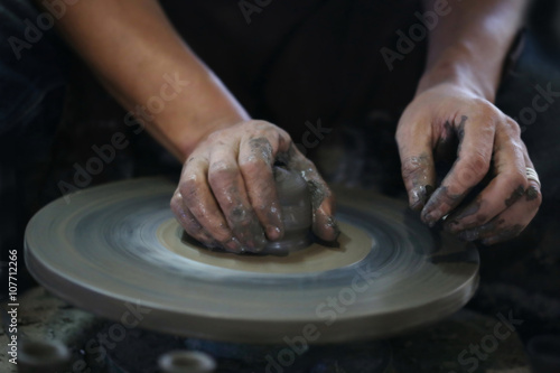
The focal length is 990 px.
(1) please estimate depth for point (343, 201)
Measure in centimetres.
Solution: The depth is 98.8 centimetres.
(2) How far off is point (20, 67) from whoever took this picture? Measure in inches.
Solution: The camera is 39.6 inches from point (20, 67).
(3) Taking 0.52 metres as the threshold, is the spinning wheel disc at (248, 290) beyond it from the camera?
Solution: yes
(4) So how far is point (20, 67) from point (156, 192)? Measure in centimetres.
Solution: Straight line: 19.1 centimetres.
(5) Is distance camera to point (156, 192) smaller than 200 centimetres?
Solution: yes
